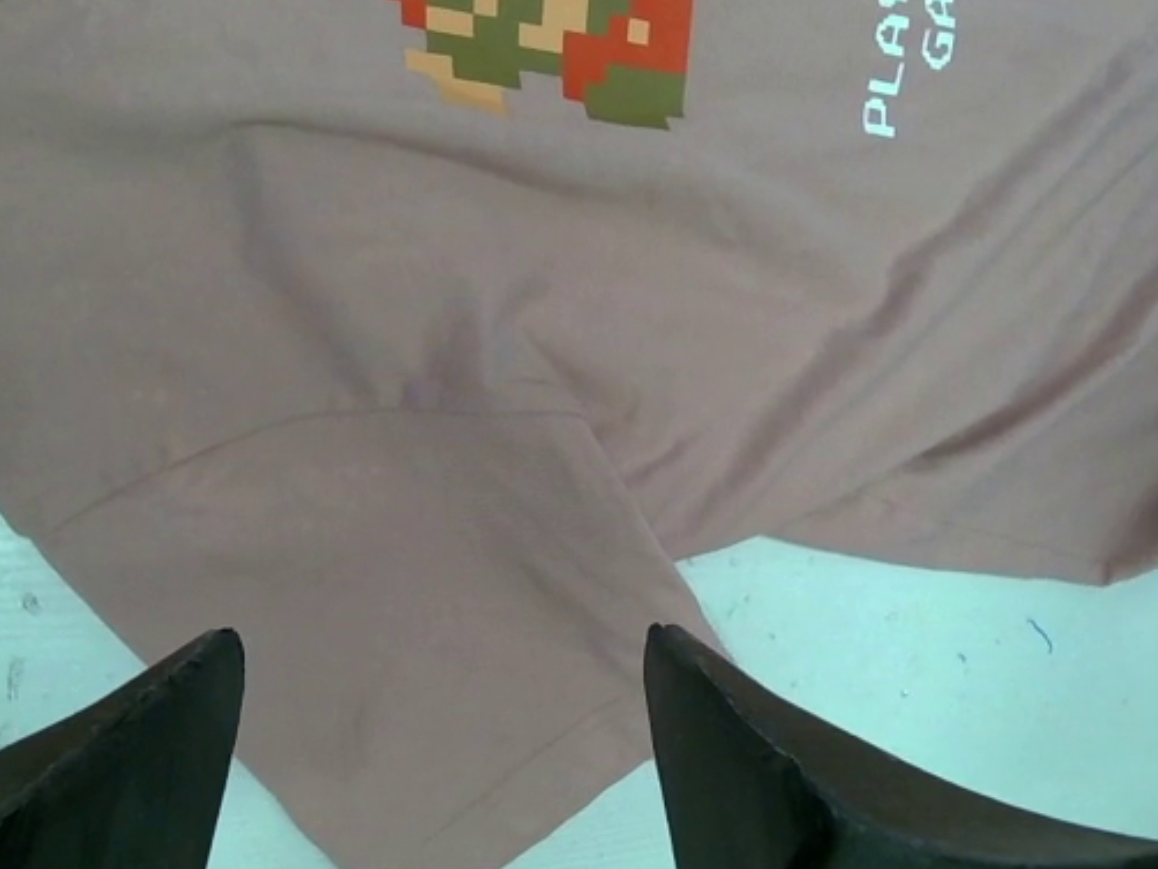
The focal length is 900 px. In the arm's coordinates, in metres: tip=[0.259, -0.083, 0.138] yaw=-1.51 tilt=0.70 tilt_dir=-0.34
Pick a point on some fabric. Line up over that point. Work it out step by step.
Fabric: pixel (384, 286)
Going straight down, the gripper lands at: (325, 484)
Offset right in the picture ≈ 0.018 m
Offset up in the picture ≈ 0.057 m
Picture right, in the arm's axes = (cos(yaw), sin(yaw)) = (cos(-1.51), sin(-1.51)) = (0.061, -0.998)
Picture up, in the arm's axes = (-sin(yaw), cos(yaw)) = (0.998, 0.061)
Move = offset right * picture right + offset up * picture up = 0.018 * (0.061, -0.998) + 0.057 * (0.998, 0.061) = (0.058, -0.014) m
Target = tip + move = (0.259, -0.083) + (0.058, -0.014) = (0.317, -0.097) m
Distance to move = sqrt(0.058^2 + (-0.014)^2) = 0.060 m
Lined up to begin with (within 0.02 m)? 0.060 >= 0.02, so no
